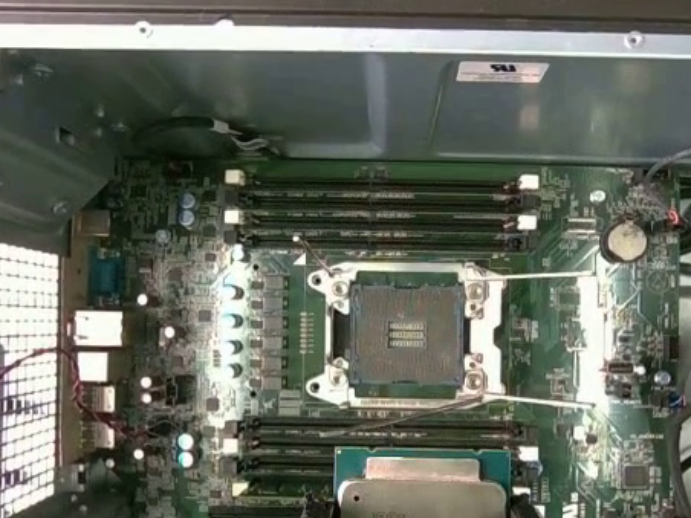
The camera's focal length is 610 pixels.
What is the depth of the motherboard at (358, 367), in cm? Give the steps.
Real span ≈ 29.0 cm
Endpoints: (125, 369), (675, 365)
Span in pixels = √((675 − 125)² + (369 − 365)²) = 550 px
Depth = focal length × real span / span in pixels = 610 × 29.0 / 550 = 32.2 cm
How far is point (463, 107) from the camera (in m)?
0.245
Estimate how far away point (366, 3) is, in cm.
16.9
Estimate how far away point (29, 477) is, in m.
0.262
